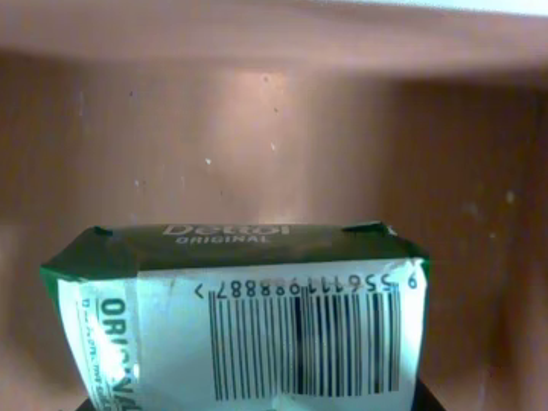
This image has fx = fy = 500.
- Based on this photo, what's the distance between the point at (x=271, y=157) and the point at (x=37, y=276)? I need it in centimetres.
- Approximately 7.2cm.
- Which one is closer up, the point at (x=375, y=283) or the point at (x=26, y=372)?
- The point at (x=375, y=283).
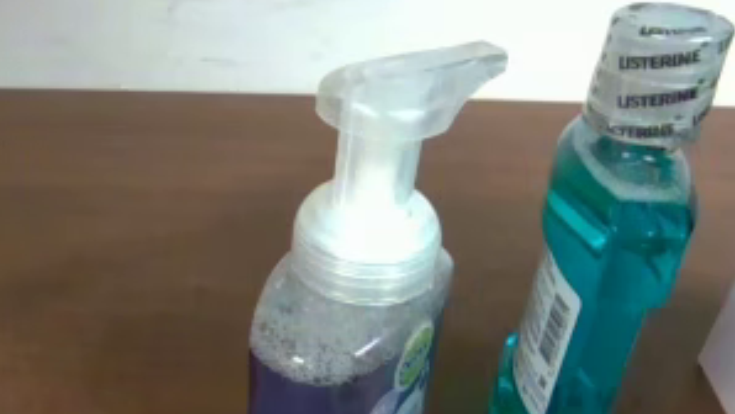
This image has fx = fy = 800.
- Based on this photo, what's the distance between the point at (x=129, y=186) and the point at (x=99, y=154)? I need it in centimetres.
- Approximately 5.0cm.
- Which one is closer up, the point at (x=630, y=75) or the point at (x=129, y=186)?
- The point at (x=630, y=75).
